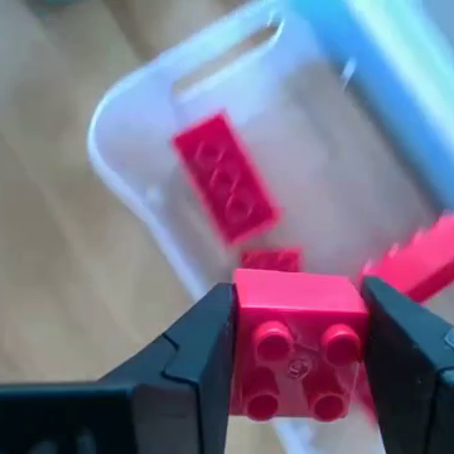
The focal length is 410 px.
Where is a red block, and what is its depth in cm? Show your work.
Location: (220, 169)
Edge pixels: (198, 125), (254, 234)
Size in the image = √((254 − 198)² + (234 − 125)²) = 123 px
Physical size ≈ 6.3 cm
Depth = focal length × physical size ÷ size in the image = 410 × 6.3 ÷ 123 = 21.0 cm
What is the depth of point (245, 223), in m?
0.20
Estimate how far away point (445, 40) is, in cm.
24.0
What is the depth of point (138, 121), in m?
0.23
